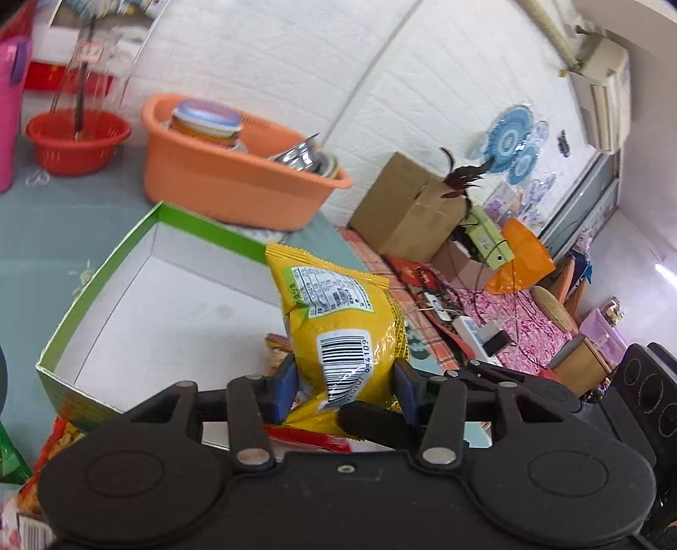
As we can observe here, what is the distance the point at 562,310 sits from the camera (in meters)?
1.62

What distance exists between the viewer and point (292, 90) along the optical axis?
1.730ft

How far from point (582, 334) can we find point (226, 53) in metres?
2.81

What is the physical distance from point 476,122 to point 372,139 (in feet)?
1.26

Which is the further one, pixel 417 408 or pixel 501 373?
pixel 501 373

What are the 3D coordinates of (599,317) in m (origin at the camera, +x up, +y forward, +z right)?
(-0.230, 2.026, 2.128)

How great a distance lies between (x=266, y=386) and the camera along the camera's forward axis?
0.10 meters

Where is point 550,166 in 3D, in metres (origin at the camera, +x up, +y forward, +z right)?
(0.619, 1.254, 1.021)

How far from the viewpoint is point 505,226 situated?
123.7cm

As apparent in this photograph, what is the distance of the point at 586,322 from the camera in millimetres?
2116

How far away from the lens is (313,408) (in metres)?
0.13

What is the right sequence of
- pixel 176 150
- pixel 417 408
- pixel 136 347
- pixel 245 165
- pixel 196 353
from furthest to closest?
pixel 245 165, pixel 176 150, pixel 196 353, pixel 136 347, pixel 417 408

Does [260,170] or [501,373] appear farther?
[260,170]

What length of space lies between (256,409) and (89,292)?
0.17 metres

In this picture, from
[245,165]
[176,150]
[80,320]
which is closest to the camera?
[80,320]

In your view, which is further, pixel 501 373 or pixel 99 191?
pixel 99 191

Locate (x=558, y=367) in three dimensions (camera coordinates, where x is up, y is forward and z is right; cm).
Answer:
(-62.0, 204.1, 168.0)

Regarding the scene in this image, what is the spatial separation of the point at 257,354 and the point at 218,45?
51.1 cm

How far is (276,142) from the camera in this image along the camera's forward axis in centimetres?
56.6

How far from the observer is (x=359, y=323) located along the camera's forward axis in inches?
5.79

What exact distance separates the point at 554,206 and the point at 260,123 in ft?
6.18

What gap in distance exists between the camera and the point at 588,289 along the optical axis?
8.907ft

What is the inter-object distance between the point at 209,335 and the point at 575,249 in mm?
3104
